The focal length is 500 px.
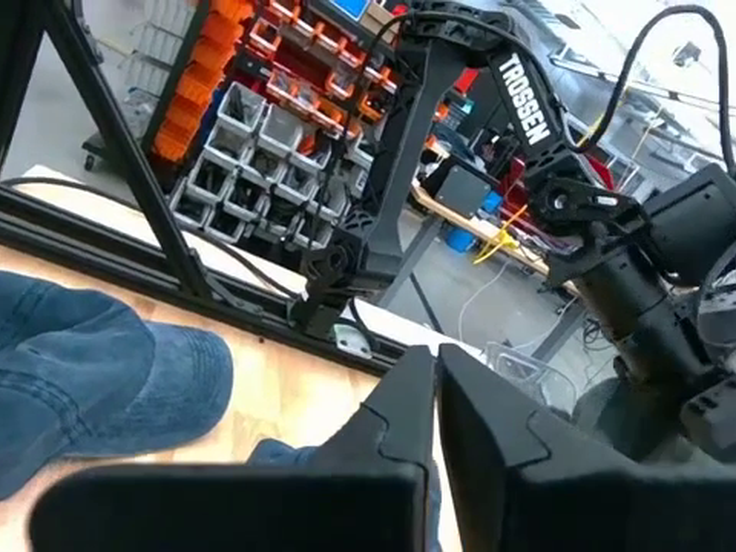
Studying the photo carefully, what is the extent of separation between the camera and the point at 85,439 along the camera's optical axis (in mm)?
336

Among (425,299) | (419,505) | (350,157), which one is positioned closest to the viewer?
(419,505)

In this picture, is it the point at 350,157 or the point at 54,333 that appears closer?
the point at 54,333

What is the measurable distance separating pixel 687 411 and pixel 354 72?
1.926 metres

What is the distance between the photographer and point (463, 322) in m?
3.467

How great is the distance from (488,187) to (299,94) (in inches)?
37.40

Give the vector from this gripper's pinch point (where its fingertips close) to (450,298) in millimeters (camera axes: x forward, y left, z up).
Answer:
(3619, -605, -148)

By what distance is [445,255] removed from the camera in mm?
4572

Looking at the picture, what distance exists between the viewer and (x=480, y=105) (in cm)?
481.5

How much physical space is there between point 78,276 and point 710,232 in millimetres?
543

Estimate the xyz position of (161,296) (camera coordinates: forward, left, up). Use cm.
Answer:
(52.9, 21.7, -2.2)

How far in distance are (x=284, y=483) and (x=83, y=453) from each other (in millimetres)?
372

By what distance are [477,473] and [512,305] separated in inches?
177.41

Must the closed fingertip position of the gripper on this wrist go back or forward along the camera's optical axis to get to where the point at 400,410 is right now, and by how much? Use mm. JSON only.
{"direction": "back", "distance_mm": 36}

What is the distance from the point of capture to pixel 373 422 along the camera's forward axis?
0.069m

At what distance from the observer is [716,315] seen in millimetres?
356

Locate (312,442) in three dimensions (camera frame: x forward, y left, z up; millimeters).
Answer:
(479, 54, -160)

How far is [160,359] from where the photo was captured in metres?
0.395

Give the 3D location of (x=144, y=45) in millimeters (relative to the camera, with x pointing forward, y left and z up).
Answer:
(2252, 1000, 1035)

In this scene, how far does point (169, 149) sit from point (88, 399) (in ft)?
7.726

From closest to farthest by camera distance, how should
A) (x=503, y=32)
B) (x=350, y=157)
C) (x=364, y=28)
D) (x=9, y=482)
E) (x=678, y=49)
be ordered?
(x=9, y=482)
(x=503, y=32)
(x=364, y=28)
(x=350, y=157)
(x=678, y=49)

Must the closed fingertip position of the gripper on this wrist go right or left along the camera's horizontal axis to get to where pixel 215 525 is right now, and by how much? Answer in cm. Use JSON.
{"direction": "left", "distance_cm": 2.5}

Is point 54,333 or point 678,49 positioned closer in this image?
point 54,333

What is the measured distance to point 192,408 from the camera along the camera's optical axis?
0.400 meters

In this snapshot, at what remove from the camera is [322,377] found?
1.890ft

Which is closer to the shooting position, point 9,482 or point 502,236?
point 9,482

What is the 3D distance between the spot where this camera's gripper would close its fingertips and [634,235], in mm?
314
